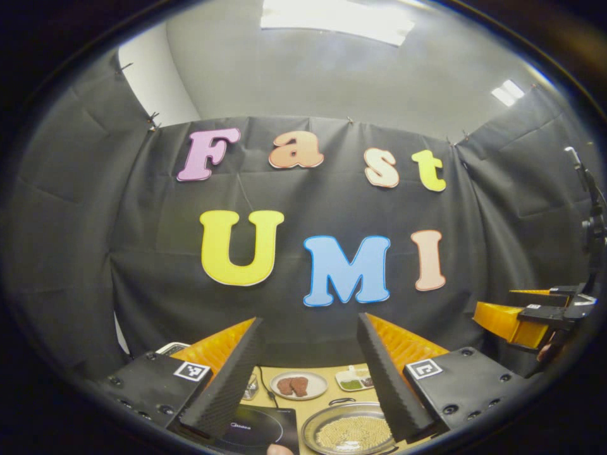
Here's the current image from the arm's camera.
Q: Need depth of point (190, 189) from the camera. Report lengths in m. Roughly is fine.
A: 0.88m.
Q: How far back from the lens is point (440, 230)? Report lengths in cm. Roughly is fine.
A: 91cm.
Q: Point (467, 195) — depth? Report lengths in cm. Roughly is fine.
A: 97cm.
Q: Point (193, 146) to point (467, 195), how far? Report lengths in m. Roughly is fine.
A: 1.71m.
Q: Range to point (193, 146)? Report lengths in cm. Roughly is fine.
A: 94cm.
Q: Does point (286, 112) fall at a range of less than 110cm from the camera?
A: Nope.
